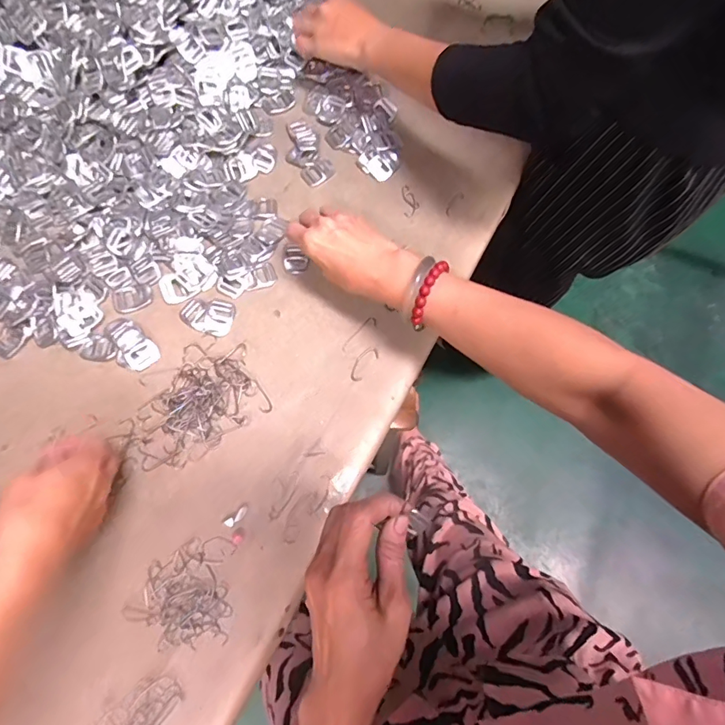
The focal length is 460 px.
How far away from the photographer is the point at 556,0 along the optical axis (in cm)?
33.0

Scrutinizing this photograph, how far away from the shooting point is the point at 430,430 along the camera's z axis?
1235mm

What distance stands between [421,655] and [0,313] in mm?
569

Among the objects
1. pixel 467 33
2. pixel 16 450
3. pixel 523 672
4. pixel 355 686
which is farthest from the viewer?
pixel 467 33

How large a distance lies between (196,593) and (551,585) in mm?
401

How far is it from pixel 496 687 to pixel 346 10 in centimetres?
67.6

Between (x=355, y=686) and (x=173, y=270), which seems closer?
(x=355, y=686)

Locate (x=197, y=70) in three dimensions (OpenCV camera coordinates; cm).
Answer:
(-19.9, -35.4, 55.7)

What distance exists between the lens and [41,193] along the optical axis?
1.705 feet

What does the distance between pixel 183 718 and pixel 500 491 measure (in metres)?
0.976

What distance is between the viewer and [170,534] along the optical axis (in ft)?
1.377

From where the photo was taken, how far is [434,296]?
1.297ft

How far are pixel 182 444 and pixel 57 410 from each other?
130mm

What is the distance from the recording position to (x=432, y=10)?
0.644m

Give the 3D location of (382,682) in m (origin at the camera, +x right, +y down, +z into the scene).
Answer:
(0.012, 0.185, 0.267)

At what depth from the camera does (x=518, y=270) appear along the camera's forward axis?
748 mm

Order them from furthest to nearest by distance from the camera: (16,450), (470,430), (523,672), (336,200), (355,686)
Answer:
(470,430)
(336,200)
(16,450)
(523,672)
(355,686)

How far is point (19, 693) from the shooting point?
37.2 cm

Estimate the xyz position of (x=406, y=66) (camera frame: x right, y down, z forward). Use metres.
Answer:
(0.046, -0.310, 0.482)

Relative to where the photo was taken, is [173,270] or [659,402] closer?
[659,402]

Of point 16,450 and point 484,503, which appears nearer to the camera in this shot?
point 16,450

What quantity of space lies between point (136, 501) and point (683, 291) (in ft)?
5.021

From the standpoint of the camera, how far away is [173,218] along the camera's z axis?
20.02 inches
